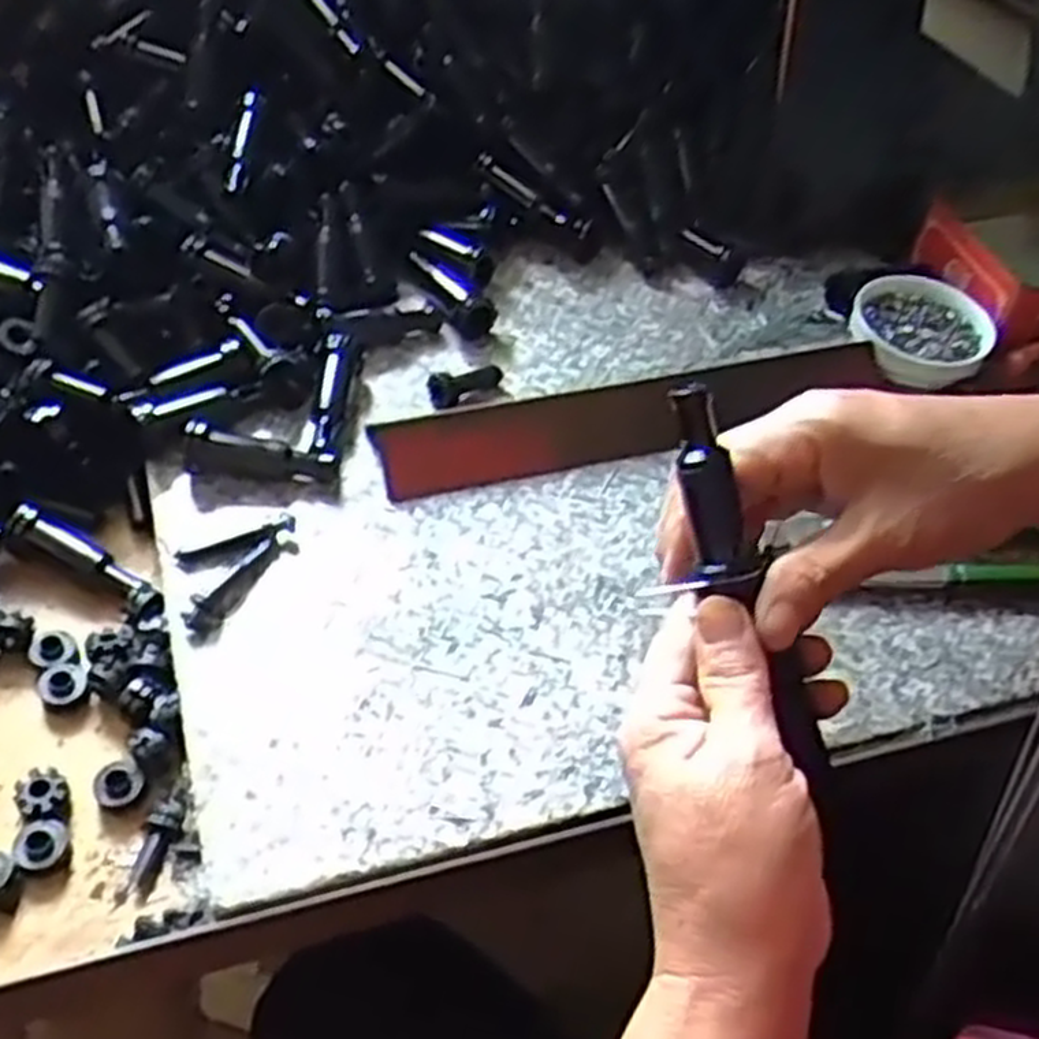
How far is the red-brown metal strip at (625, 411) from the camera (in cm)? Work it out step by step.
Edge pixels: (379, 463), (879, 371)
Physical span: about 24.5 cm
Span in pixels = sqrt((879 - 379)^2 + (463 - 371)^2) = 508 px
Focal length: about 1100 px
Depth = focal length * physical span / span in pixels = 1100 * 24.5 / 508 = 53.1 cm
